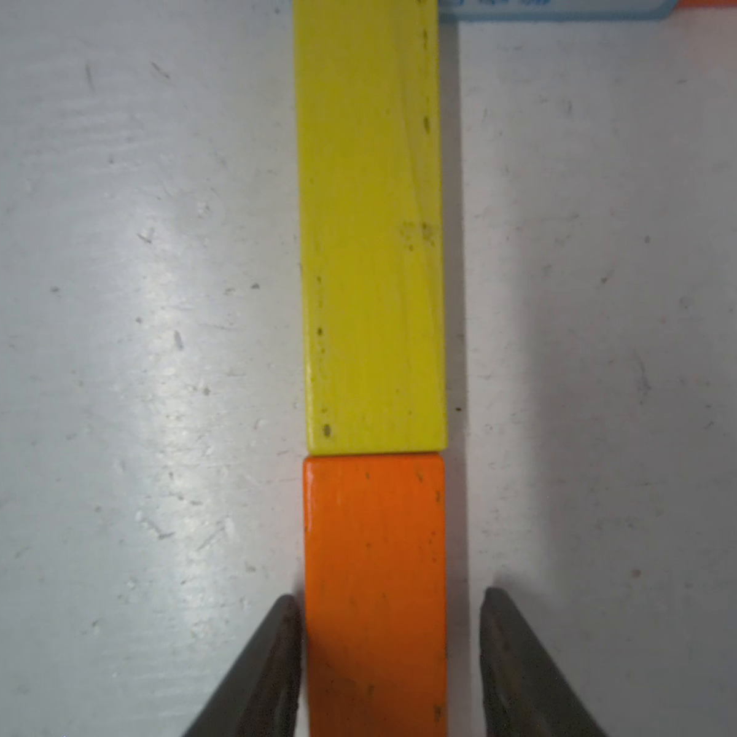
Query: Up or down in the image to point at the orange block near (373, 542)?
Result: up
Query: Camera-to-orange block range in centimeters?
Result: approximately 8.3 centimetres
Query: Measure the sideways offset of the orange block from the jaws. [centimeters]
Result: left: 0.2 centimetres
